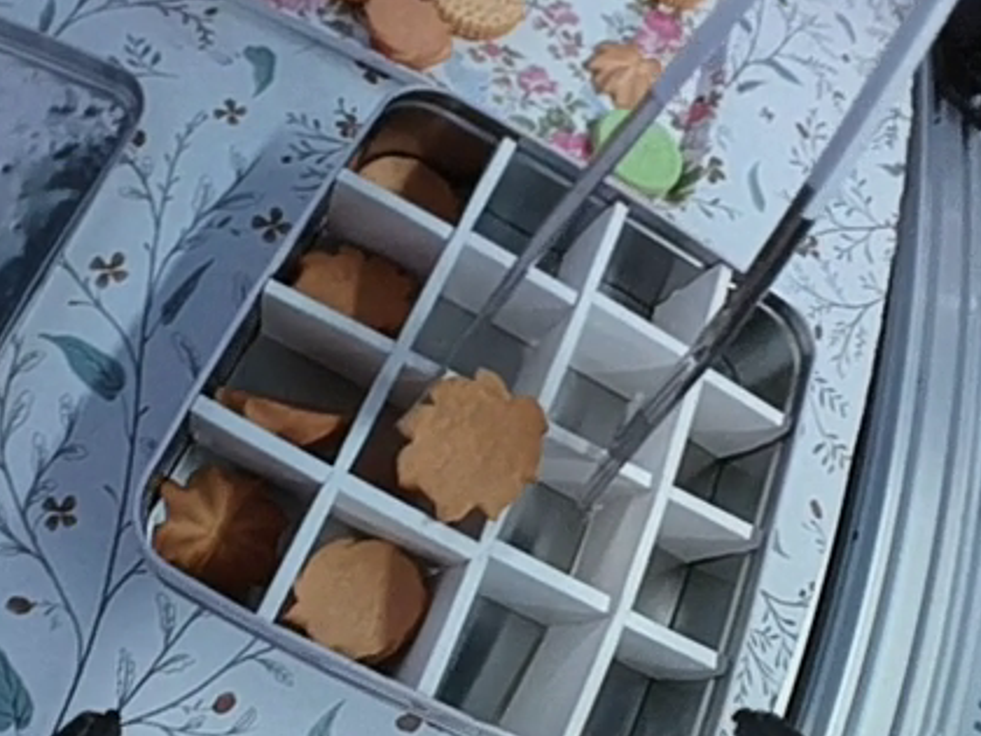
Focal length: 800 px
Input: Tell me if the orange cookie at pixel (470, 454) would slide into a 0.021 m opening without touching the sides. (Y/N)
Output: N
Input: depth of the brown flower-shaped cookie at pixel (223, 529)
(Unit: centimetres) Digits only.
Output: 22.6
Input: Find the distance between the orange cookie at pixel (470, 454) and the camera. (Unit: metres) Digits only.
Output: 0.218
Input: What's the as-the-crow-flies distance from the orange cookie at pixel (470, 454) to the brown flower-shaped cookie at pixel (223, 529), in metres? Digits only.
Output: 0.076
